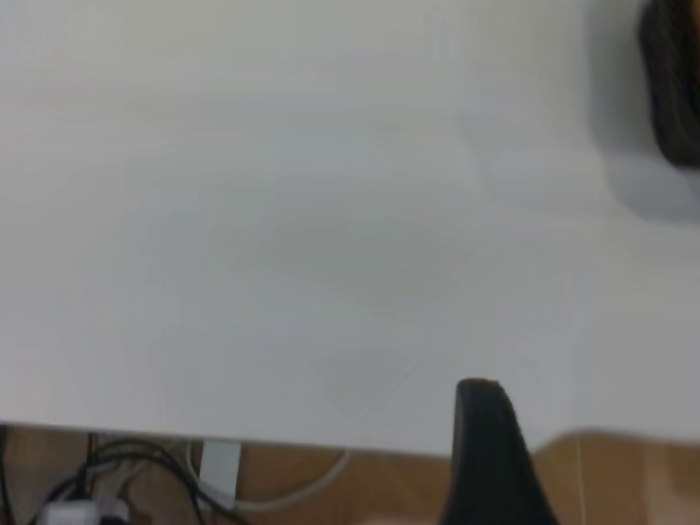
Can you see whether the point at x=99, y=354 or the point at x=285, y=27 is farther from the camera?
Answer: point at x=285, y=27
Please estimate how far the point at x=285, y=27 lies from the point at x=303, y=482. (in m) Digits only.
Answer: 0.890
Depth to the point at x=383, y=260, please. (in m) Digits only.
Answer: 0.497
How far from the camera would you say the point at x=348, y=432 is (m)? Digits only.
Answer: 0.454
